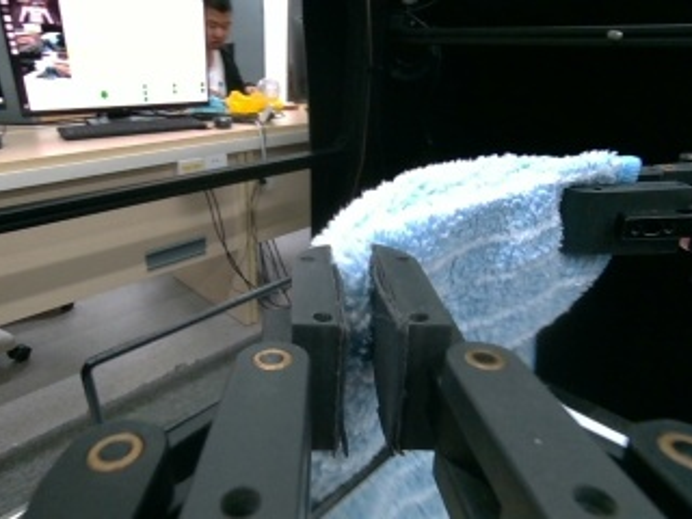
Along the viewing direction, how far away is the towel at x=481, y=232?
(A) 0.26 m
(B) 0.47 m
(C) 0.14 m
C
Of the two, the spot at x=381, y=63 and the spot at x=241, y=243, which is closest to the camera?
(A) the spot at x=241, y=243
(B) the spot at x=381, y=63
B
Does the spot at x=165, y=409 appear closer to the camera than the spot at x=474, y=478 in this picture?
(A) Yes
(B) No
B
What distance is the spot at x=288, y=156 from the camera at?
(A) 2.32 m
(B) 7.57 m
(C) 4.19 m
(D) 1.29 m
D
Where along the depth axis is the spot at x=318, y=85, counting from the camera?
(A) 0.80 m
(B) 1.31 m
B
please estimate depth for the spot at x=27, y=420
(A) 1.96 m
(B) 4.75 m
(C) 3.05 m
(D) 1.26 m
D
Taking depth into account, what's the distance between the towel at x=481, y=232 and the spot at x=381, y=63?
(A) 1.34 m
(B) 0.64 m
(C) 0.92 m
(D) 0.44 m
A
How far is the spot at x=241, y=243 to the spot at x=165, y=409?
(A) 1.15 m
(B) 0.60 m
B
